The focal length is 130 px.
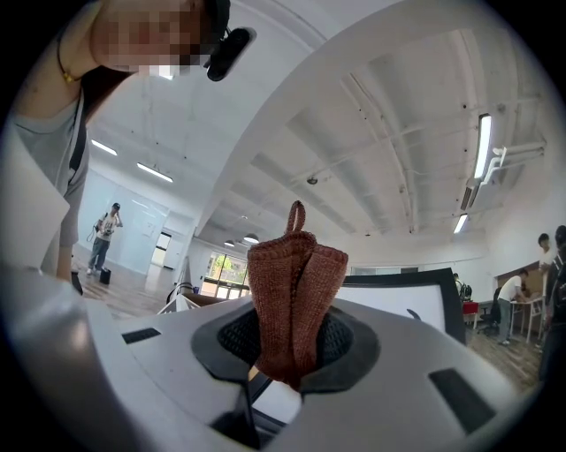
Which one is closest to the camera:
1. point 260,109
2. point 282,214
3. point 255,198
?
point 260,109

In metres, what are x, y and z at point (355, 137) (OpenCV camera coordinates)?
(1.293, -1.734, 2.082)

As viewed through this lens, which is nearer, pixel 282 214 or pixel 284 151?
pixel 284 151

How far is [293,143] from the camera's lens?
2635mm

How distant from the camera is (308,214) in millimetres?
5406

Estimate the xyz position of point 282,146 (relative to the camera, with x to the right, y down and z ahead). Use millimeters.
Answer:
(-94, -1878, 2757)

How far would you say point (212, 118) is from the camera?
2.30 m

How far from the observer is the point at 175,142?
2883 millimetres

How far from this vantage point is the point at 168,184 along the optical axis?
4504 millimetres

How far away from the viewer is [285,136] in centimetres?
249.9

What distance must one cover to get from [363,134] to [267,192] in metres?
3.31

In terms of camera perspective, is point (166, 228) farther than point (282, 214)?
Yes

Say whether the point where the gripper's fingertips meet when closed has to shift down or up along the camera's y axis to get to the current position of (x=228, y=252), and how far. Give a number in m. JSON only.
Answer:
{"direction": "down", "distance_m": 1.590}

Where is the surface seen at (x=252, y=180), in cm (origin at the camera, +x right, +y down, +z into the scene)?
(-109.2, -154.0, 406.9)

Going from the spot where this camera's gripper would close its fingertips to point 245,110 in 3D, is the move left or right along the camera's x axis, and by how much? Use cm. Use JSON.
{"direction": "left", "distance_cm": 82.7}

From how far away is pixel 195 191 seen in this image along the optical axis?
4928 millimetres

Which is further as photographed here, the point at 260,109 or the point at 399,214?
the point at 399,214

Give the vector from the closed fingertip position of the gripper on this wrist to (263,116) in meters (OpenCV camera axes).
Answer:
(-0.167, -0.911, 0.737)

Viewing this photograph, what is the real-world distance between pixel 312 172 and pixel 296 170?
0.43 meters

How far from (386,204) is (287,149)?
3.34 m

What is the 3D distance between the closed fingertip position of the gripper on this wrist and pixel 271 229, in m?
7.50

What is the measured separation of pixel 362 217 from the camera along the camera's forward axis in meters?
4.81

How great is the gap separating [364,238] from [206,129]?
752.9 cm

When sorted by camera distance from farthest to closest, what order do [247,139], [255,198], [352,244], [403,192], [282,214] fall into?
[352,244] → [282,214] → [255,198] → [403,192] → [247,139]

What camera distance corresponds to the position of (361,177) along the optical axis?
116.19 inches

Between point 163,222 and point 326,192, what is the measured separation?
253.26 inches

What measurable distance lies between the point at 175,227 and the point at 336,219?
9.02 m
